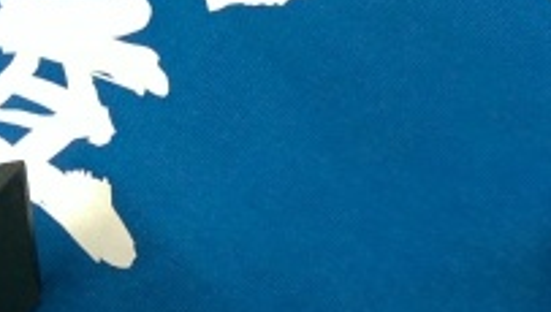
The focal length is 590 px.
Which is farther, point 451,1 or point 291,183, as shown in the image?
point 451,1

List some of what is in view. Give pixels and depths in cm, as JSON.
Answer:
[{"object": "white printed characters", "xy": [61, 90], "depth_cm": 11.3}]

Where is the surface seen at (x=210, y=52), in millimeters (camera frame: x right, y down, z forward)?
(-12, -20, 112)

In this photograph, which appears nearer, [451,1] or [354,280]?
[354,280]

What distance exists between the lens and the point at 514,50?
0.109 m

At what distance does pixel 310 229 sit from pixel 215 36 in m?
0.048

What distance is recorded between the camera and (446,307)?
0.273ft

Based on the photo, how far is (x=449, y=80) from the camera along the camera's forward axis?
0.107 m

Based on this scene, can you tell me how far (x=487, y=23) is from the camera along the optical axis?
11.1 cm

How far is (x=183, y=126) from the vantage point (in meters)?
0.106

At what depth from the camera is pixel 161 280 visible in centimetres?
8.6

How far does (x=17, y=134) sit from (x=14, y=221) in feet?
0.124

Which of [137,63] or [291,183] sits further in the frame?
[137,63]

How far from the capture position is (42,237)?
8.9 centimetres

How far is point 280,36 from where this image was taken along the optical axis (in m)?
0.112

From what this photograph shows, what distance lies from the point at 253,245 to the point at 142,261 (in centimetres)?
1.7

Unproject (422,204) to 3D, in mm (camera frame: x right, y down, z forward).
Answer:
(22, 7, 88)

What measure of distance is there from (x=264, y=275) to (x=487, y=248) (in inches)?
1.27
